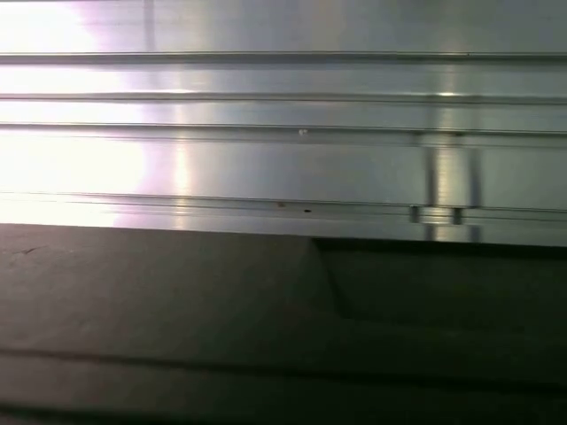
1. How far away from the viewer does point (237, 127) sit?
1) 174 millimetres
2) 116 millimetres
1) 174 millimetres
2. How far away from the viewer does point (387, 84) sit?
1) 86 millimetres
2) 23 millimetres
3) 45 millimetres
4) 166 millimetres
4) 166 millimetres
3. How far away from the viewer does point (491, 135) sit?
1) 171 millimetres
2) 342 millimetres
1) 171 millimetres
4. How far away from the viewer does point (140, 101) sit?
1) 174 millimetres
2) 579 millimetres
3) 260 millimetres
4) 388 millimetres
1) 174 millimetres
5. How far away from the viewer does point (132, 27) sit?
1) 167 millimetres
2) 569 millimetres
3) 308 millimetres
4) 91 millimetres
1) 167 millimetres
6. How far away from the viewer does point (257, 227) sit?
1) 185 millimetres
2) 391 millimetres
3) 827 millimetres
1) 185 millimetres
